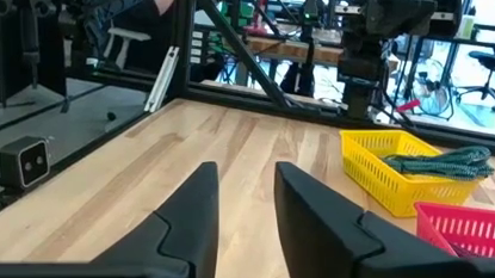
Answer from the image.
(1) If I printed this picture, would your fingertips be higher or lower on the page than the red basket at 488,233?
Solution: In the picture, the fingertips appear higher than the red basket at 488,233.
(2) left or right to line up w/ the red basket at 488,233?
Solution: The red basket at 488,233? right.
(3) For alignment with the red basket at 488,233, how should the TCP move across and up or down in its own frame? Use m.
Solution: The in-plane displacement from the gripper axis to the red basket at 488,233 amounts to 0.255 m right and 0.183 m down.
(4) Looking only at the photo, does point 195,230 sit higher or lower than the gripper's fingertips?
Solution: Point 195,230 is lower in the photo.
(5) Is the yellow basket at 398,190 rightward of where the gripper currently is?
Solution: yes
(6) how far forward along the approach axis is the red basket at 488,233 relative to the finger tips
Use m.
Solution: 0.217 m from the fingertips.
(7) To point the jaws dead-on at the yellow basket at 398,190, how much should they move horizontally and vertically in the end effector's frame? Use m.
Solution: Move the gripper 0.195 m right and 0.176 m down.
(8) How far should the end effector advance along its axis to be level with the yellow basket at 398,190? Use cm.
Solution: 28.7 cm more.
